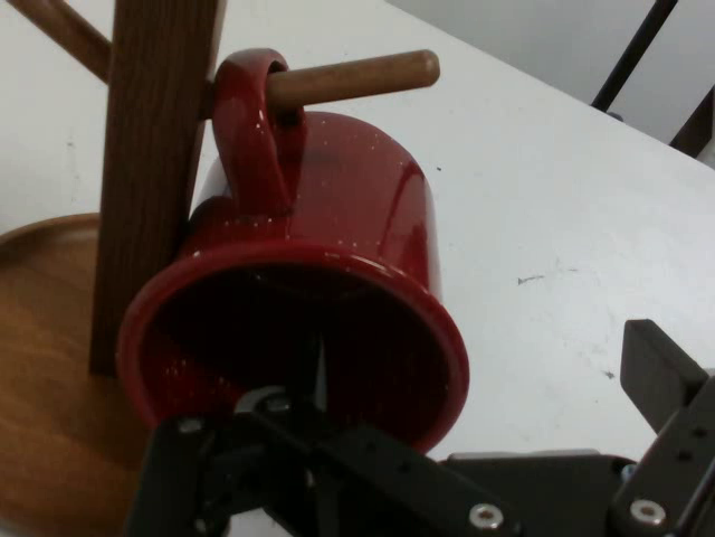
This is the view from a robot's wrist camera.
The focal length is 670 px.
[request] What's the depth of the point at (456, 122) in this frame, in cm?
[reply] 49.6cm
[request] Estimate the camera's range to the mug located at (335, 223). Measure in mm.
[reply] 176mm
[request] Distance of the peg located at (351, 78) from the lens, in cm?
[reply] 16.9cm
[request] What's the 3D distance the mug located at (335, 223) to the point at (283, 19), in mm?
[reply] 388mm
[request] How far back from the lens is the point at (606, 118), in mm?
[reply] 582mm
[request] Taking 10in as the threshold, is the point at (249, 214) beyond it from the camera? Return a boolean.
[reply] False
